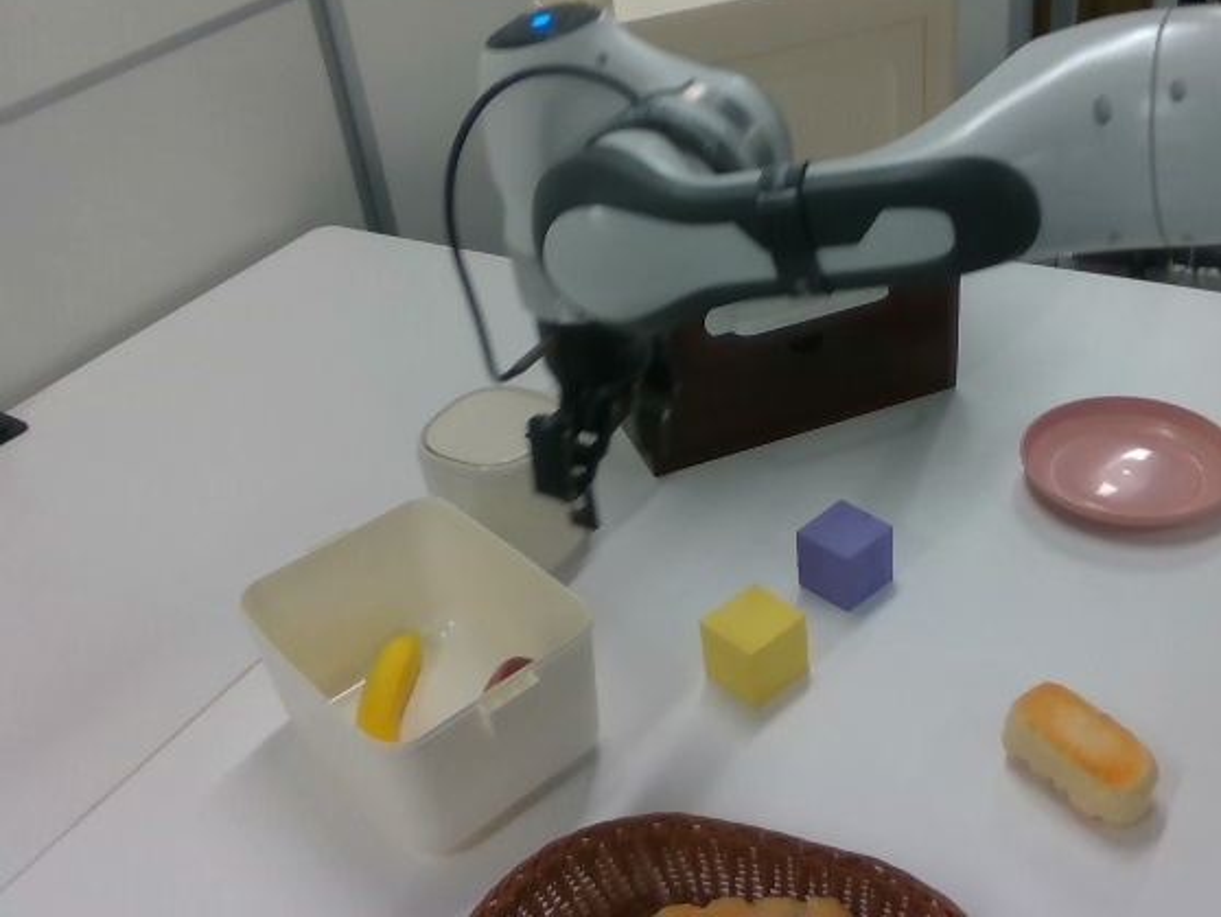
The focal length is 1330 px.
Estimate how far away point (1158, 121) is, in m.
0.582
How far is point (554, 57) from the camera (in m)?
0.721
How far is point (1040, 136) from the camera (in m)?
0.594
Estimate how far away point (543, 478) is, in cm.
87.7
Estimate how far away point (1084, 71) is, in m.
0.597
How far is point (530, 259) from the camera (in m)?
0.798
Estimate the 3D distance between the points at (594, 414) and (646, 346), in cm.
5.8
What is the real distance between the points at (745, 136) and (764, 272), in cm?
10.7
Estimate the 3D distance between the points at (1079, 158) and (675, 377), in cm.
41.9
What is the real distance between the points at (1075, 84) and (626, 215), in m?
0.216
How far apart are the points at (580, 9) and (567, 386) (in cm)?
24.1
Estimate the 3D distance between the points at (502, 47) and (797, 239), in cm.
21.8
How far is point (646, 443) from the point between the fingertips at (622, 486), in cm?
4.4
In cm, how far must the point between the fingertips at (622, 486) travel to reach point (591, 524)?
5.0
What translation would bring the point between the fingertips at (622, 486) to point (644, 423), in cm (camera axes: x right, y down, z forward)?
1.5, -4.5, 1.5
